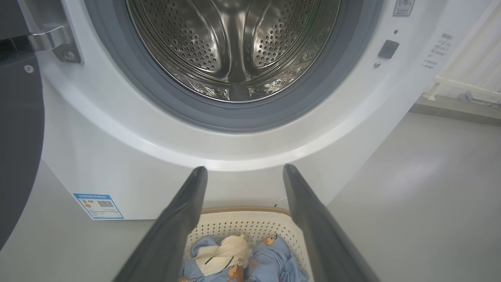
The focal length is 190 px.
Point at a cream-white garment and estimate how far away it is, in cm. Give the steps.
Pixel: (216, 257)
Edge pixels: (195, 260), (247, 249)
Size in pixels = √((247 - 195)² + (260 - 249)²) = 53 px
Actual size ≈ 10.0 cm
Distance = focal length · actual size / size in pixels = 190 · 10.0 / 53 = 35.8 cm
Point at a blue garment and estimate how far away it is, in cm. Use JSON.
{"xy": [274, 266], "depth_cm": 33.9}
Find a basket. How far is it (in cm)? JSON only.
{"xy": [255, 221], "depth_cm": 41.2}
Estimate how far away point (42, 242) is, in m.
0.377
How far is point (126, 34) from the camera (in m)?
0.195
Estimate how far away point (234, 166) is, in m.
0.350
